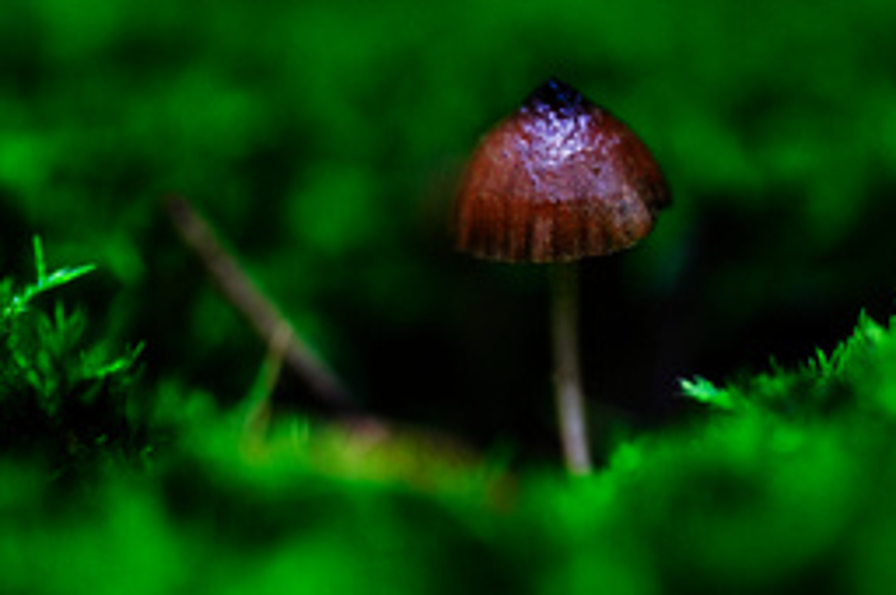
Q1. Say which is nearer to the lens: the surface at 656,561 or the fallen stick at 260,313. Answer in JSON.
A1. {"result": "surface at 656,561"}

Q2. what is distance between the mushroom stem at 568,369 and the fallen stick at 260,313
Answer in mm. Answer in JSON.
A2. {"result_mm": 29}

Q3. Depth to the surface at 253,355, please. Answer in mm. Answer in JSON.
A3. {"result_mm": 190}

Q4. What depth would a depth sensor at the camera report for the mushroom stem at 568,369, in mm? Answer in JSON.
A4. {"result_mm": 180}

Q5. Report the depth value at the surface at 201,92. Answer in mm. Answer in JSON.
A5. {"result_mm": 206}

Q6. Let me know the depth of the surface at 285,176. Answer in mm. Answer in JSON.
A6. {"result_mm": 201}

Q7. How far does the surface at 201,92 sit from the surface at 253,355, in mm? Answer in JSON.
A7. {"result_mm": 33}

